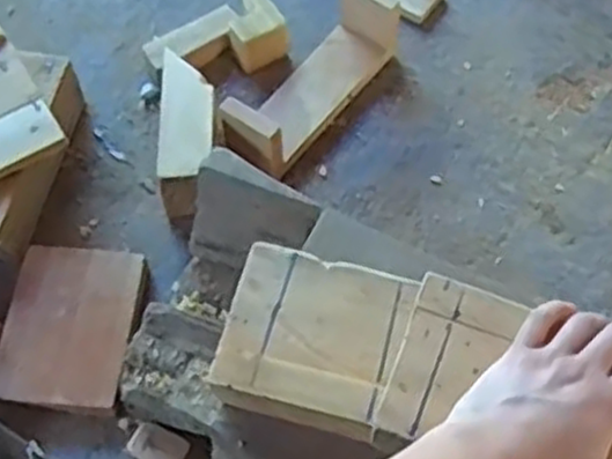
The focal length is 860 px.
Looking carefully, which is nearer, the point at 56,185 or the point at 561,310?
the point at 561,310

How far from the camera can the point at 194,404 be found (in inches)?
26.34

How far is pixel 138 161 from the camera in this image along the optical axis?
852 mm

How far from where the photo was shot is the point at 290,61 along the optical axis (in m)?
0.93

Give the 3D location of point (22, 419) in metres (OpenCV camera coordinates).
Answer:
(-0.237, 0.159, 0.726)

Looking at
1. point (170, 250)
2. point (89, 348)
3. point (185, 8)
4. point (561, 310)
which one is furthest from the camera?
point (185, 8)

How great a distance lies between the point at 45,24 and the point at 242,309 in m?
0.53

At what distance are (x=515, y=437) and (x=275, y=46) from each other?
56.8 cm

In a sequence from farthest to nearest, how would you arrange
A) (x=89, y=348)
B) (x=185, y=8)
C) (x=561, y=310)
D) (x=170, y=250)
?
(x=185, y=8) > (x=170, y=250) > (x=89, y=348) > (x=561, y=310)

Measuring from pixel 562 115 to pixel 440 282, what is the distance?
17.36 inches

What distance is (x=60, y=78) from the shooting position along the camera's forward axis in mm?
830

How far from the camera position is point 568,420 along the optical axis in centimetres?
43.5

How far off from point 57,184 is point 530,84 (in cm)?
49.3

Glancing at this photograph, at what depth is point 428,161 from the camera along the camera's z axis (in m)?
0.86

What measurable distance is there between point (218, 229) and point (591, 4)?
543 mm

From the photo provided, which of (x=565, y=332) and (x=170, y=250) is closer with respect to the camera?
(x=565, y=332)

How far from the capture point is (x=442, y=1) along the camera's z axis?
0.95 meters

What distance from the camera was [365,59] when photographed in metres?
0.90

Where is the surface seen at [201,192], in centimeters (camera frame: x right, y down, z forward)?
(-8.0, -2.8, 66.7)

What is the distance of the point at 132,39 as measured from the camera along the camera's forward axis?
0.95 m

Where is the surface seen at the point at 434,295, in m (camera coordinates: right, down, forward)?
(0.077, 0.039, 0.512)

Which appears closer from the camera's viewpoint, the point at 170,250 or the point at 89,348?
the point at 89,348

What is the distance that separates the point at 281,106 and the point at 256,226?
235mm
